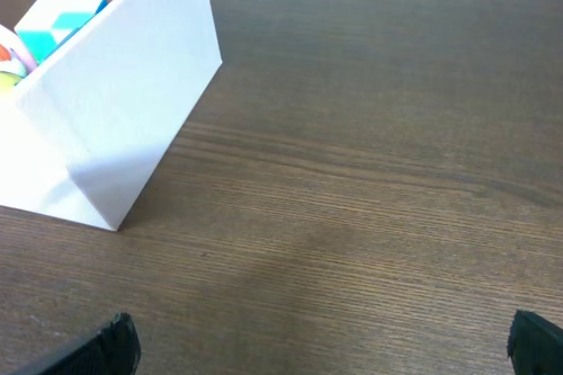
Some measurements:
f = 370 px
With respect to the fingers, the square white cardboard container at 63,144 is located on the left.
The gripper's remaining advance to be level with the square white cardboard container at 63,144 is 0.096 metres.
